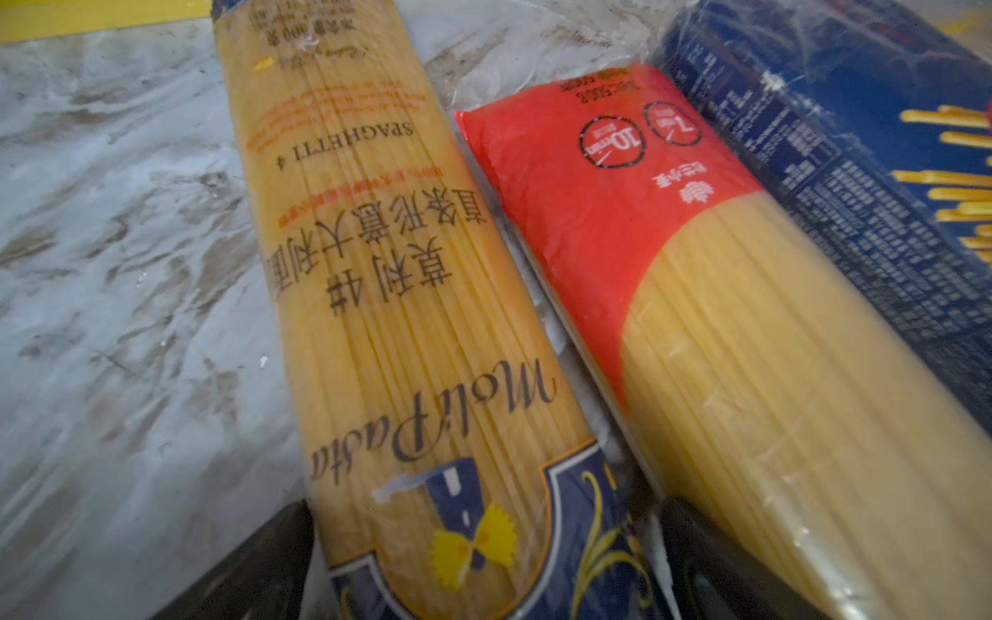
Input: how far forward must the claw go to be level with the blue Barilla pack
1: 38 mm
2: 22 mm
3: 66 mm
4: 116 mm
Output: 3
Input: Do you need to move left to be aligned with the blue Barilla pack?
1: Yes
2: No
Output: 2
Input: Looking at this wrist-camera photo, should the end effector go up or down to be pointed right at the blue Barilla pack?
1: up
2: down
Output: 1
